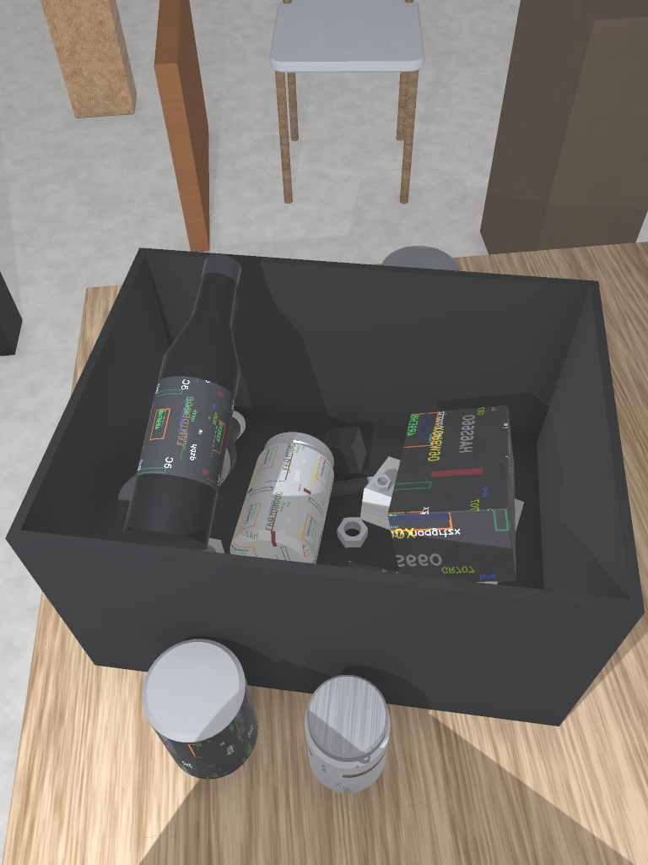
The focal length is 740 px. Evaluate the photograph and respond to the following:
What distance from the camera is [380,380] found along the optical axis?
0.743 m

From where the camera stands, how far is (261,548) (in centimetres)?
62.3

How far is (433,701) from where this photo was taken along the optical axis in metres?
0.604

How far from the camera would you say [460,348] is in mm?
693

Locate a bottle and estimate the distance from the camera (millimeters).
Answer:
(190, 421), 525 millimeters

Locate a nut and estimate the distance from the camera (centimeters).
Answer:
(352, 524), 72.1 centimeters

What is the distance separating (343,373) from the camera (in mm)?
742

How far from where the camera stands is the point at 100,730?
2.017ft

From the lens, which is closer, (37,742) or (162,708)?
(162,708)

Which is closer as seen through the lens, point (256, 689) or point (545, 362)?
point (256, 689)

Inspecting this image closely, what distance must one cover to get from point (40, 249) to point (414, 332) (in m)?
1.945

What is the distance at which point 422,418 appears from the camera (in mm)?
664

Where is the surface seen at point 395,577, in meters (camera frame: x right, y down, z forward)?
(0.044, 0.089, 0.454)

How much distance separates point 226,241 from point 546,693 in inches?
78.03

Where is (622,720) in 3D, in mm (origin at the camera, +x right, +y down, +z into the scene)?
(247, 239, 611)

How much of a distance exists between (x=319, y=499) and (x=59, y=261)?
6.197ft

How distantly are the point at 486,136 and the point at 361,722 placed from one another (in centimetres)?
254.7

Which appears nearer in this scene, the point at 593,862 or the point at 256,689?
the point at 593,862

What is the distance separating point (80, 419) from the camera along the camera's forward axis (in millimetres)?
555
